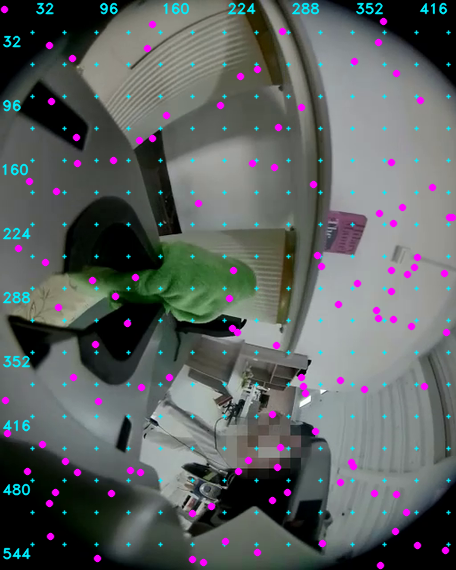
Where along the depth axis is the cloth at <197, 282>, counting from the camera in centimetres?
approx. 9.0 centimetres

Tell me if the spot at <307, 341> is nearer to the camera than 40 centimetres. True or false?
false

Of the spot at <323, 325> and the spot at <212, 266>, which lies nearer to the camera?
the spot at <212, 266>

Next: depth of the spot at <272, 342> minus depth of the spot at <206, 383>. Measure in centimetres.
approx. -41.8 centimetres

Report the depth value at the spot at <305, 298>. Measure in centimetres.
approx. 17.3 centimetres

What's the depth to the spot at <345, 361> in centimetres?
approx. 90.2 centimetres

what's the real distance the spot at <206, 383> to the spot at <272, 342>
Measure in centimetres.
approx. 112.5 centimetres

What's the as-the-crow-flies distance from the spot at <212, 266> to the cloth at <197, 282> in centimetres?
approx. 1.7 centimetres

